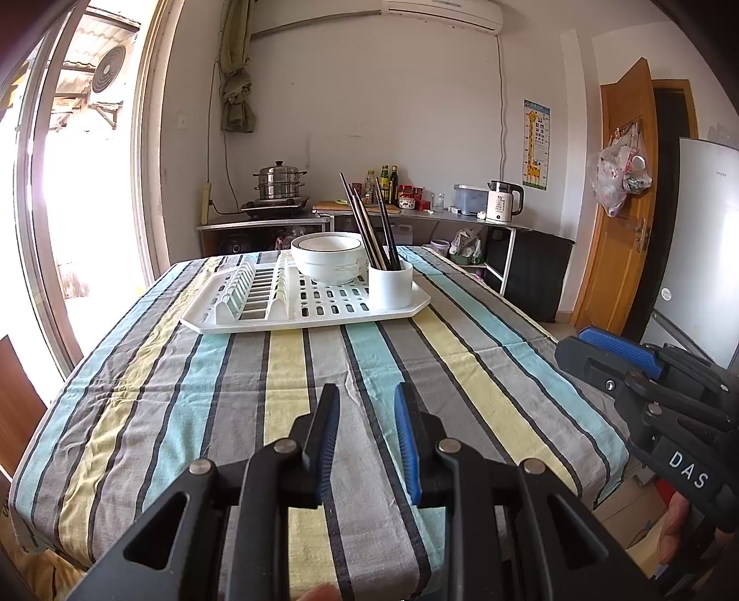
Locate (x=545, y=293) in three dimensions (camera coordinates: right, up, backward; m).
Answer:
(1.349, 0.181, -1.818)

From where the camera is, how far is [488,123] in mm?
1459

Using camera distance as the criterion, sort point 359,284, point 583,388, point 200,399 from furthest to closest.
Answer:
1. point 359,284
2. point 583,388
3. point 200,399

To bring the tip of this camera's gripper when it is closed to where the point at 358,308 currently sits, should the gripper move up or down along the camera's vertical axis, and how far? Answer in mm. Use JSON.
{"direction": "up", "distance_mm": 49}

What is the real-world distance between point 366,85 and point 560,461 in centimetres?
200.2

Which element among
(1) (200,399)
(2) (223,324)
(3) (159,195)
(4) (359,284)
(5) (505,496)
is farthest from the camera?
(3) (159,195)

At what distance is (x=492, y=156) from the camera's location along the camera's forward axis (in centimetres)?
156.5

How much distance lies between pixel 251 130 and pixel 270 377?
183.0 cm

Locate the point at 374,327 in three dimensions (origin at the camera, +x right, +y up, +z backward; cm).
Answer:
(1.3, -1.3, -39.7)

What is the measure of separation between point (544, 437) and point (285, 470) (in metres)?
0.259

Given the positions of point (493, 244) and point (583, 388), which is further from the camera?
point (493, 244)

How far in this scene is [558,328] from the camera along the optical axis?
71.71 inches

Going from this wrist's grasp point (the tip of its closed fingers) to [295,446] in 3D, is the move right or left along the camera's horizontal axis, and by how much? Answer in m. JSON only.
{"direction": "left", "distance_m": 0.020}

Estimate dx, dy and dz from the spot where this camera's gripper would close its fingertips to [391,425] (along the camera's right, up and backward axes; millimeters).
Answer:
(24, -62, -113)

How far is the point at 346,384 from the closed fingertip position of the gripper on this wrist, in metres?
0.166

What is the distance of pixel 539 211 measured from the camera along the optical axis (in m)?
1.742

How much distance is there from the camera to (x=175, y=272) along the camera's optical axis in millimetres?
605

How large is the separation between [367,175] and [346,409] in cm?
170.3

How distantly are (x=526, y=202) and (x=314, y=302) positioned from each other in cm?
196.1

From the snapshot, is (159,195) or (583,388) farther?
(159,195)

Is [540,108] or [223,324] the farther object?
[540,108]

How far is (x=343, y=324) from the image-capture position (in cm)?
39.9

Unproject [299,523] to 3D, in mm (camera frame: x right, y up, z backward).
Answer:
(-45, -141, -154)

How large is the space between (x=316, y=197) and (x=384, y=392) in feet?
5.532

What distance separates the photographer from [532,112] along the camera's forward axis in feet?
4.515

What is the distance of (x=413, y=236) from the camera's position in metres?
1.787

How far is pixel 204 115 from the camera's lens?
1.069 m
